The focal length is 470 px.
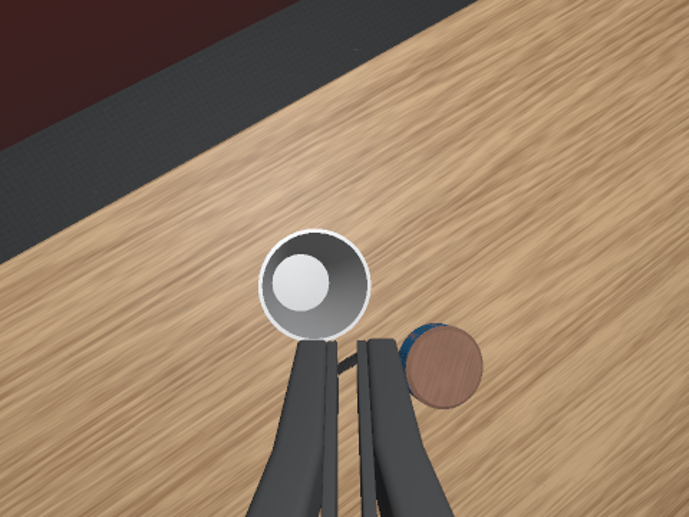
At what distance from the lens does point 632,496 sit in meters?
0.552

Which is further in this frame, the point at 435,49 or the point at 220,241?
the point at 435,49

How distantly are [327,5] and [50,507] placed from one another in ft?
3.620

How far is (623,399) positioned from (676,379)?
0.266 ft

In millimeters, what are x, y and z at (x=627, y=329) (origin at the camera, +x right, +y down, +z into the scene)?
(342, 86, 557)

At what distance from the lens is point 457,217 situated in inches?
20.24

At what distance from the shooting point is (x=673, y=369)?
56.9 centimetres

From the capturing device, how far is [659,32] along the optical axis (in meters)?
0.579

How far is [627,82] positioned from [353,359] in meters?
0.475

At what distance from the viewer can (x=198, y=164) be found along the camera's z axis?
458 millimetres

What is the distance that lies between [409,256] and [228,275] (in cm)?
19.0

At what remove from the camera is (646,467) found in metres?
0.557

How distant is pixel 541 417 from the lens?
0.529 metres

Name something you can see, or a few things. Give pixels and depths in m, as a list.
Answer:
- can [441,365]: 0.468 m
- cup [315,285]: 0.475 m

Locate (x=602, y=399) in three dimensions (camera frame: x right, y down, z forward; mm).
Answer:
(305, 167, 547)

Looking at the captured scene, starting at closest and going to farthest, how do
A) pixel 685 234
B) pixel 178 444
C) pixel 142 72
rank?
pixel 178 444, pixel 685 234, pixel 142 72

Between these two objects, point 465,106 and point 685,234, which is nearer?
point 465,106

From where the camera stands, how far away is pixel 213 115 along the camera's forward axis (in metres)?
1.052
